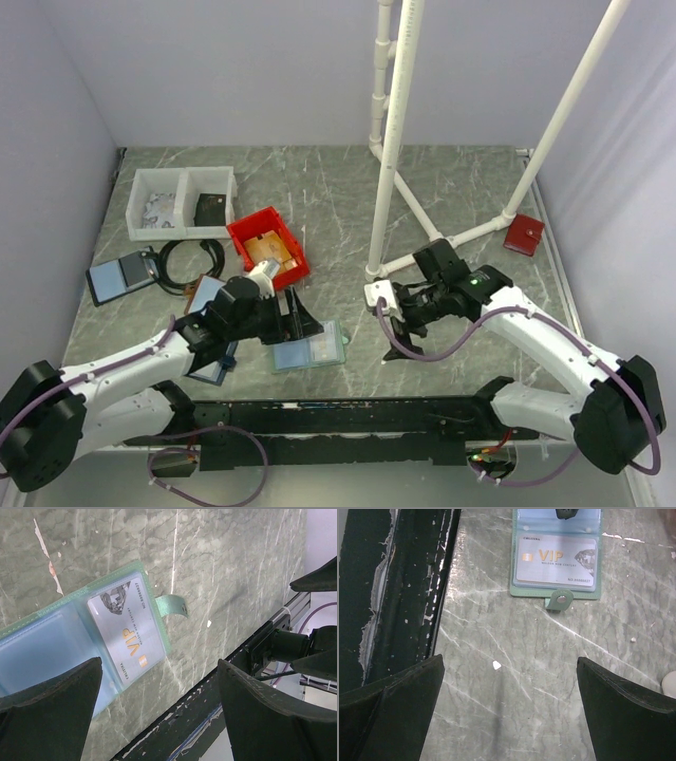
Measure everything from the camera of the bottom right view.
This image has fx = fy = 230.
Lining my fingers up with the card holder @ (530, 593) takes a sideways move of 0.02 meters to the right.
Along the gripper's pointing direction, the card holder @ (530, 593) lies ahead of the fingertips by 0.12 meters.
